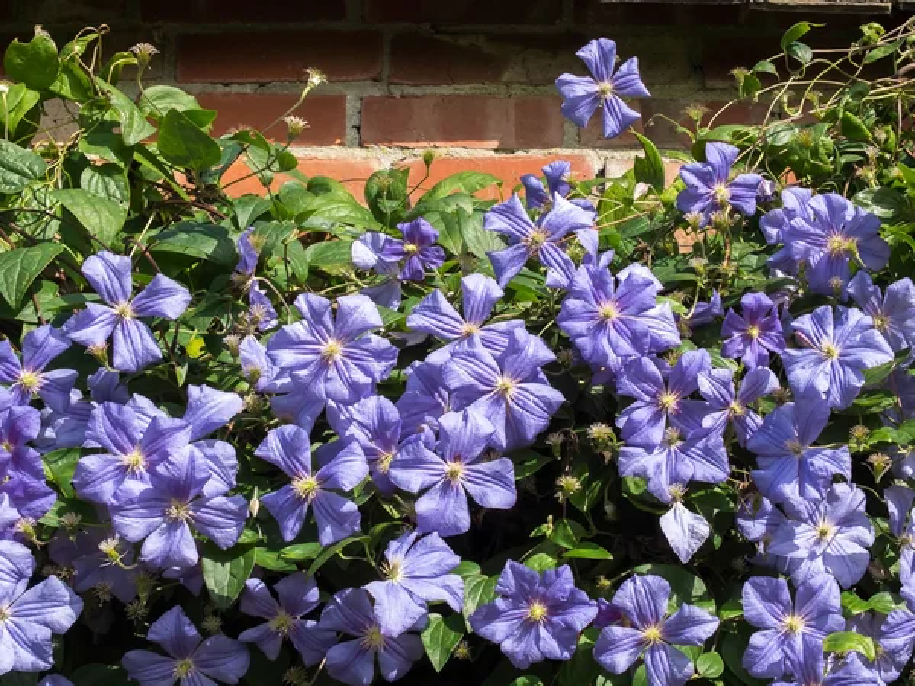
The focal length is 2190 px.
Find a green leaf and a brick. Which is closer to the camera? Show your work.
Green leaf: at (93, 212), depth: about 196.3 cm
Brick: at (278, 57), depth: about 233.4 cm
Comparison: 196.3 < 233.4
Closer: green leaf
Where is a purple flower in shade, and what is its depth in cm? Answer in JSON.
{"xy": [176, 514], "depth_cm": 178.5}
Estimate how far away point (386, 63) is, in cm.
233.3
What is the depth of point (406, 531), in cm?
181.6
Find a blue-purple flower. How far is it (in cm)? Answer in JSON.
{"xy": [455, 474], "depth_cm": 179.0}
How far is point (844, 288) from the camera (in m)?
1.93
